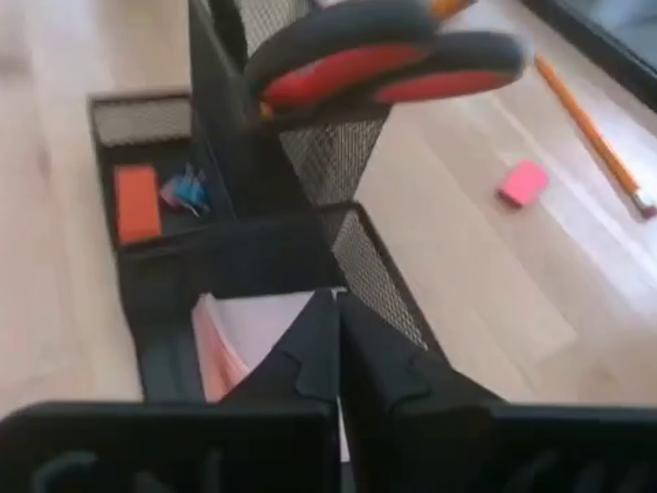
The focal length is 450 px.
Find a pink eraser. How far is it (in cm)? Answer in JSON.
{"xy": [526, 182], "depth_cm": 29.6}
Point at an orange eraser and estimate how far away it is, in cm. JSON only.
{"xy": [138, 225], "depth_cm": 21.7}
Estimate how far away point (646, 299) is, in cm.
26.3
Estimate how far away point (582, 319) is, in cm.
24.6
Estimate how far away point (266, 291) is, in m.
0.206
